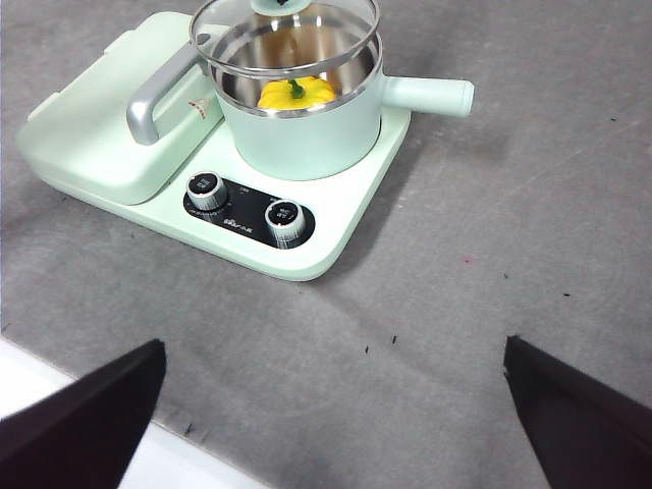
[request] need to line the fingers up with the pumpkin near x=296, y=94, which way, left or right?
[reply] Left
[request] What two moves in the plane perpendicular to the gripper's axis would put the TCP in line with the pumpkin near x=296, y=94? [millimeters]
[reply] Left: 33 millimeters, up: 48 millimeters
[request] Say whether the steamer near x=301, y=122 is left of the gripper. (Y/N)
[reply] Y
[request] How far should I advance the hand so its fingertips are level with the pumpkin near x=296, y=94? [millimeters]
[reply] 320 millimeters
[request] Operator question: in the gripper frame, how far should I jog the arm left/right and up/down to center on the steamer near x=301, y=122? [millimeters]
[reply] Left: 28 millimeters, up: 27 millimeters
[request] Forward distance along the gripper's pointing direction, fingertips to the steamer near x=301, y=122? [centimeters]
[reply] 29.1 centimeters
